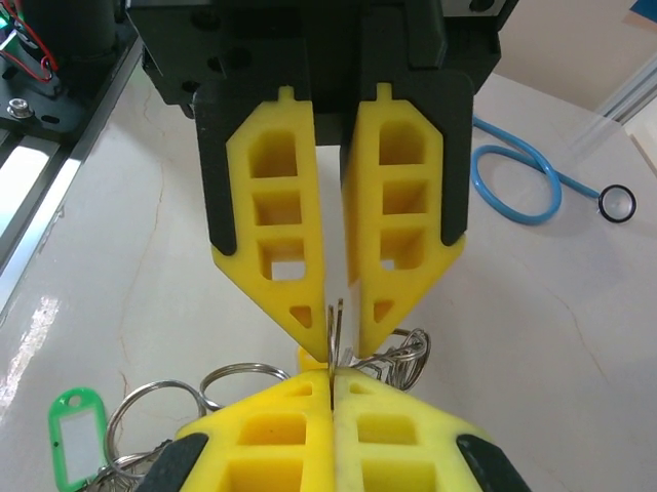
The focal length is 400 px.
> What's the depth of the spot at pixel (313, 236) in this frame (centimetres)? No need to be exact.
~9 centimetres.
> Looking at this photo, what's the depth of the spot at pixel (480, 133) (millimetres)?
~485 millimetres.
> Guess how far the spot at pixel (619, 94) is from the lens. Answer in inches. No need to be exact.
~27 inches.
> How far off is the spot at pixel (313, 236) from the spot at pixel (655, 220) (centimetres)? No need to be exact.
~61 centimetres.
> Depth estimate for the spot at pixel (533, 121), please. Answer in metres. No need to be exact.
~0.56 metres.
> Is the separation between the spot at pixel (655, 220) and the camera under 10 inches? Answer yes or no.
No.
